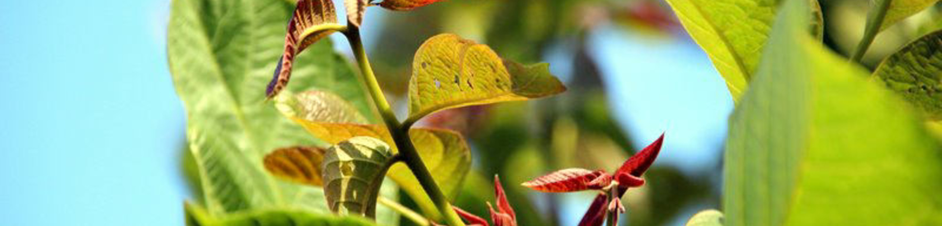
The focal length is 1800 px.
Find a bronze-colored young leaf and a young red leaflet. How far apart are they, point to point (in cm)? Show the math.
Bronze-colored young leaf: pixel (471, 77), depth ≈ 62.4 cm
Young red leaflet: pixel (568, 181), depth ≈ 61.7 cm
Difference in the image plane ≈ 4.9 cm
Depth difference = 62.4 − 61.7 = 0.7 cm
Distance = √(difference in the image plane² + depth difference²) = √(4.9² + 0.7²) = 4.9 cm
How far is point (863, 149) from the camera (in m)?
0.435
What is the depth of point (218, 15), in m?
0.744
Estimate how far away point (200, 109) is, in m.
0.737
